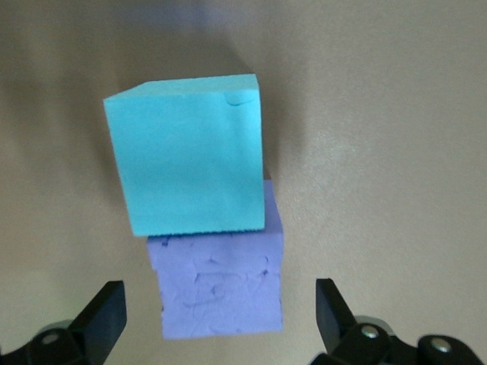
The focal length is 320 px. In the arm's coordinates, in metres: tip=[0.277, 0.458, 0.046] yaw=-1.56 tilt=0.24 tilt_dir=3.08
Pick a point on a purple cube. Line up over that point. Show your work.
Purple cube: pixel (218, 281)
Where the gripper would land: (221, 283)
Gap right in the picture ≈ 0.000 m
Gap up in the picture ≈ 0.010 m
Picture right, in the arm's axes = (cos(yaw), sin(yaw)) = (cos(-1.56), sin(-1.56)) = (0.011, -1.000)
Picture up, in the arm's axes = (-sin(yaw), cos(yaw)) = (1.000, 0.011)
Move = gap right · picture right + gap up · picture up = 0.000 · (0.011, -1.000) + 0.010 · (1.000, 0.011) = (0.010, 0.000) m
Target = tip + move = (0.277, 0.458) + (0.010, 0.000) = (0.287, 0.458) m
Length of the move = √(0.010² + 0.000²) = 0.010 m
Lined up already (within 0.02 m)? 0.010 < 0.02, so yes
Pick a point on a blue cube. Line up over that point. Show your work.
Blue cube: pixel (186, 156)
Where the gripper would land: (221, 283)
Gap right in the picture ≈ -0.011 m
Gap up in the picture ≈ 0.071 m
Picture right, in the arm's axes = (cos(yaw), sin(yaw)) = (cos(-1.56), sin(-1.56)) = (0.011, -1.000)
Picture up, in the arm's axes = (-sin(yaw), cos(yaw)) = (1.000, 0.011)
Move = gap right · picture right + gap up · picture up = -0.011 · (0.011, -1.000) + 0.071 · (1.000, 0.011) = (0.071, 0.012) m
Target = tip + move = (0.277, 0.458) + (0.071, 0.012) = (0.348, 0.470) m
Length of the move = √(0.071² + 0.012²) = 0.072 m
Lined up already (within 0.02 m)? 0.072 ≥ 0.02, so no
